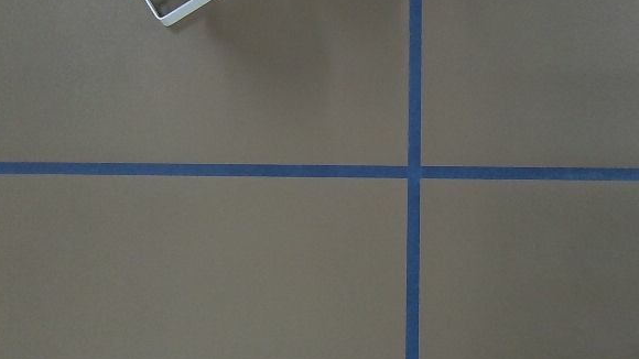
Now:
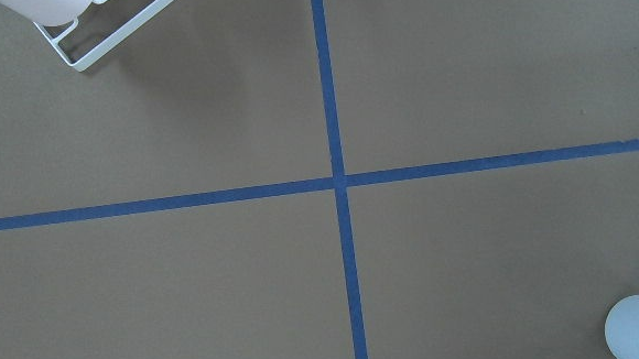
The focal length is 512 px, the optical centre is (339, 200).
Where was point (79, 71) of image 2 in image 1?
[166, 25]
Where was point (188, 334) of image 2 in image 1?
[241, 304]
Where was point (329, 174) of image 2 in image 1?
[405, 163]
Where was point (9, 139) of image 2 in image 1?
[88, 85]
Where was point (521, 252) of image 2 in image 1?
[594, 271]
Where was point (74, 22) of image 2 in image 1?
out of view
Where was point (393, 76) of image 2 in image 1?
[485, 70]
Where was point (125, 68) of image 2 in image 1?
[210, 28]
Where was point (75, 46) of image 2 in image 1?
[165, 0]
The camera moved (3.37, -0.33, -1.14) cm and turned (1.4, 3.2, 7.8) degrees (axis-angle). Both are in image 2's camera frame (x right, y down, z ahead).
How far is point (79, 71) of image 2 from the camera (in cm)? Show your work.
Match in image 1: (166, 25)
Lens distortion: small
Without the rotation = (166, 25) rotated by (-1.4, -3.2, -7.8) degrees = (113, 62)
Disparity in x = 113 - 79 = 34 px
Pixels from centre = 113 - 339 = -226 px
Depth = (focal length · move right - pixels from centre · move ahead) / disparity = (512 · 3.37 - (-226) · (-1.14)) / 34 = (1725.44 - 257.64) / 34 = 1467.8 / 34 = 43.2 cm
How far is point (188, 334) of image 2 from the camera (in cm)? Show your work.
Match in image 1: (241, 304)
Lens distortion: small
Without the rotation = (241, 304) rotated by (-1.4, -3.2, -7.8) degrees = (227, 333)
Disparity in x = 227 - 188 = 39 px
Pixels from centre = 227 - 339 = -112 px
Depth = (focal length · move right - pixels from centre · move ahead) / disparity = (512 · 3.37 - (-112) · (-1.14)) / 39 = (1725.44 - 127.68) / 39 = 1597.76 / 39 = 41.0 cm
